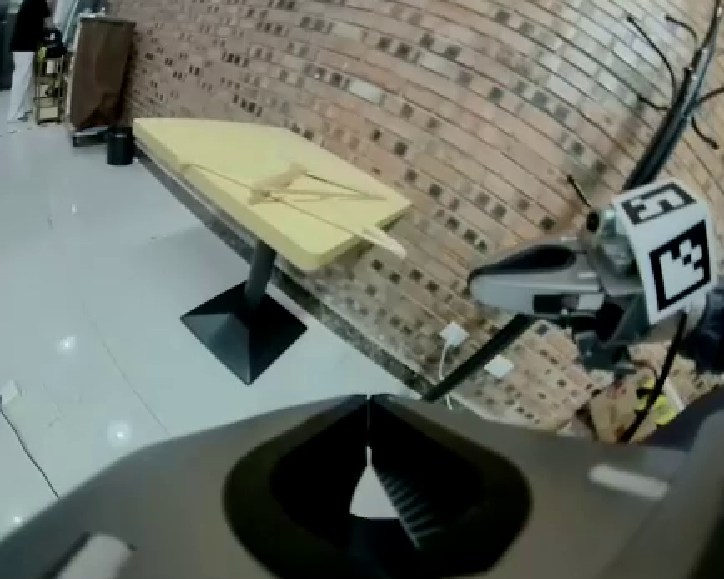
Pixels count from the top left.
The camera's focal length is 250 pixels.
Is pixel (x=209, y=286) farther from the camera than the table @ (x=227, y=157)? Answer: Yep.
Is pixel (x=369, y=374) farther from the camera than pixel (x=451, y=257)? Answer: Yep.
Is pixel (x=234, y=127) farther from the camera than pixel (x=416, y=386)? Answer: Nope.
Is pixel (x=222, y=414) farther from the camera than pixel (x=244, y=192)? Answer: Yep.
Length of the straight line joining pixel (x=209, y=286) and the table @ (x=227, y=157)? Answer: ~0.767m.
